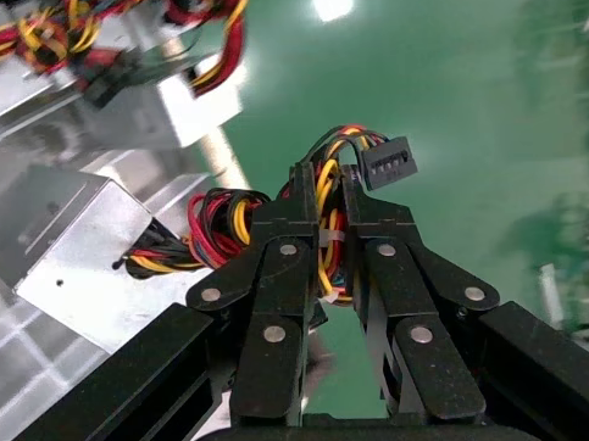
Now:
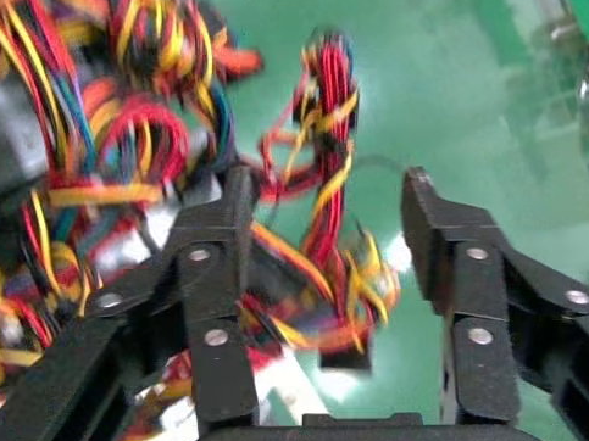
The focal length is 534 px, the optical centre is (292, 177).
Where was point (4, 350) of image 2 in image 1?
[47, 36]
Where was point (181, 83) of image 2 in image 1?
out of view
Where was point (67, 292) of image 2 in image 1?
[79, 22]
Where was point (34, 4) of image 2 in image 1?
out of view
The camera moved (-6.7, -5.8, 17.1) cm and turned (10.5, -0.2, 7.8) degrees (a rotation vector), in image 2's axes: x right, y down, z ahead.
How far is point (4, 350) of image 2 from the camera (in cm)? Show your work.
Same point in image 1: (47, 36)
Lens distortion: small
Without the rotation = (47, 36) rotated by (-10.5, 0.2, -7.8) degrees = (45, 170)
Disparity in y = 170 - 350 = -180 px
Pixels from centre = 170 - 177 = -7 px
Depth = (focal length · move down - pixels from centre · move ahead) / disparity = (534 · (-5.8) - (-7) · 17.1) / (-180) = (-3097.2 - (-119.7)) / (-180) = -2977.5 / (-180) = 16.5 cm
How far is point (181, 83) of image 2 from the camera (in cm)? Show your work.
Same point in image 1: out of view, so can't triangulate
Depth ≈ 24.5 cm
